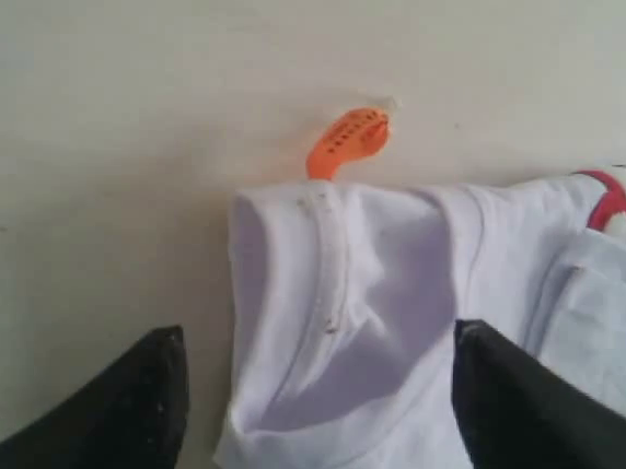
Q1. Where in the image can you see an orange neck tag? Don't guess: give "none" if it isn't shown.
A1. x=347, y=140

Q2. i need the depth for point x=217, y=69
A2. about 7.2in

